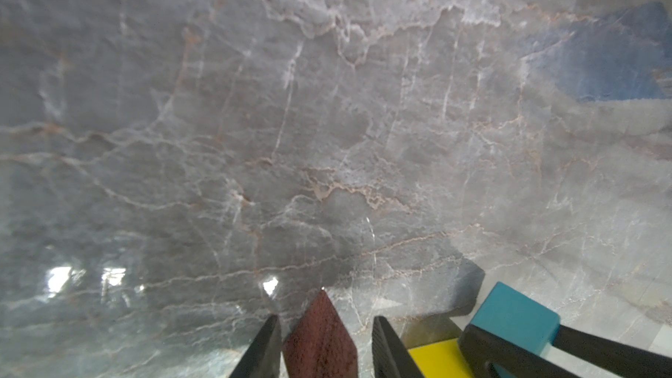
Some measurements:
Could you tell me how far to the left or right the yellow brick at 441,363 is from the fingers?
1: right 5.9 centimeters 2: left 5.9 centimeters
1: right 5.9 centimeters

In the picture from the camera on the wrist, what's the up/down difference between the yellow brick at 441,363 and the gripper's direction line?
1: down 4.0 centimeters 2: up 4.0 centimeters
1: down 4.0 centimeters

